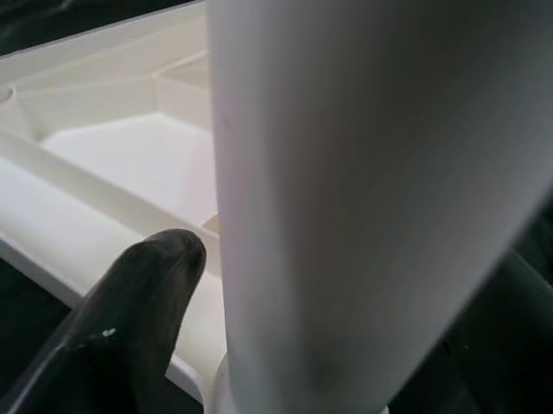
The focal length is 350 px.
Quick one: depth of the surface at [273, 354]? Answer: approx. 66 millimetres
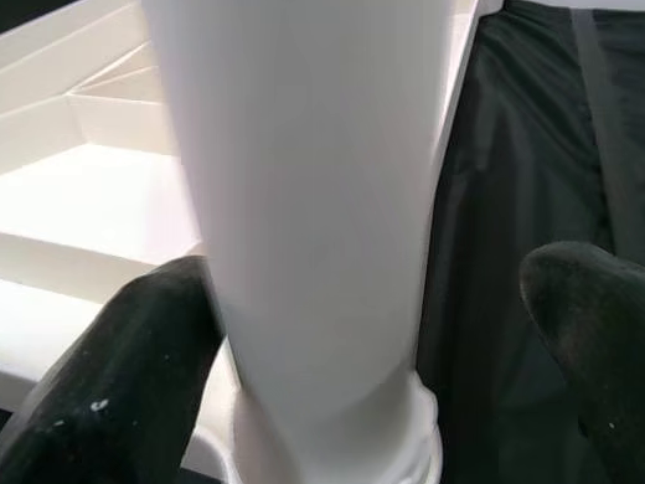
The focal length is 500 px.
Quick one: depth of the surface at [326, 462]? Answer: approx. 88 millimetres
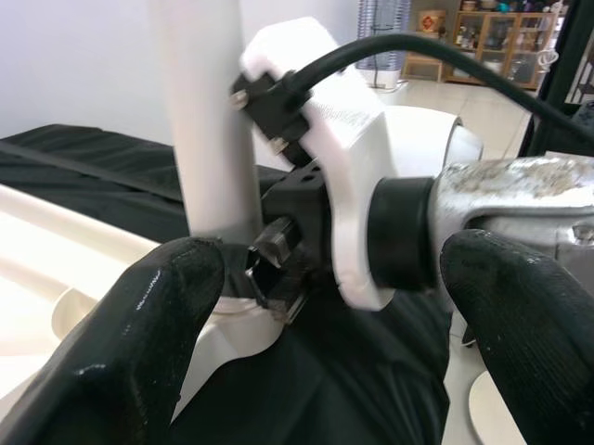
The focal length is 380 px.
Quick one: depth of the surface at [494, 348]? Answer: approx. 77 millimetres
